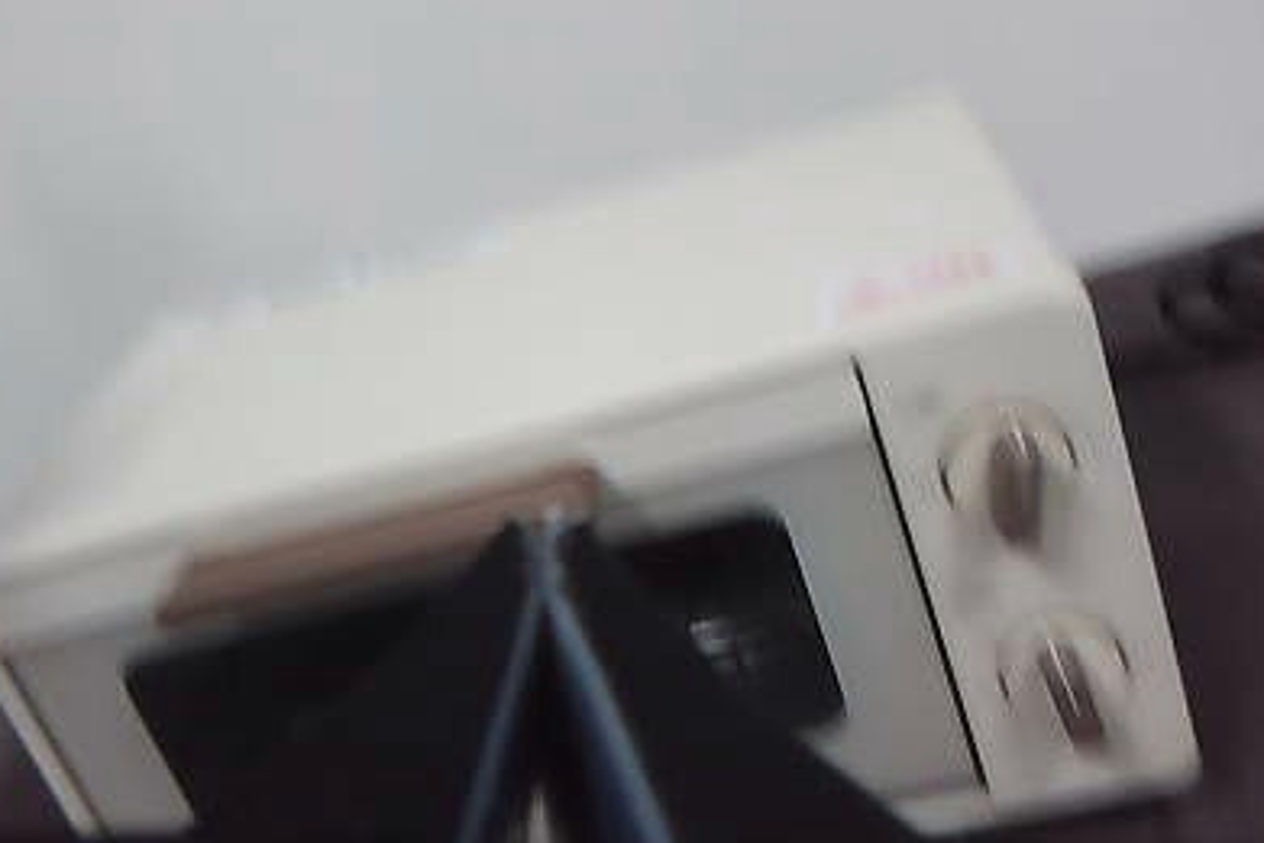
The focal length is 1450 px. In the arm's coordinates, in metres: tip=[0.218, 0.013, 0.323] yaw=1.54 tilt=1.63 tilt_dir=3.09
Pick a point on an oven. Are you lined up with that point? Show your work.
Oven: pixel (596, 476)
Where the gripper would land if lowered vertically: below the picture
Gap right in the picture ≈ -0.021 m
Gap up in the picture ≈ 0.261 m
Picture right, in the arm's axes = (cos(yaw), sin(yaw)) = (cos(1.54), sin(1.54)) = (0.031, 1.000)
Picture up, in the arm's axes = (-sin(yaw), cos(yaw)) = (-1.000, 0.031)
Move = gap right * picture right + gap up * picture up = -0.021 * (0.031, 1.000) + 0.261 * (-1.000, 0.031) = (-0.262, -0.013) m
New position = tip + move = (0.218, 0.013) + (-0.262, -0.013) = (-0.044, 0.000) m
Distance to move = sqrt((-0.262)^2 + (-0.013)^2) = 0.262 m
Lined up (within 0.02 m)? 0.262 >= 0.02, so no
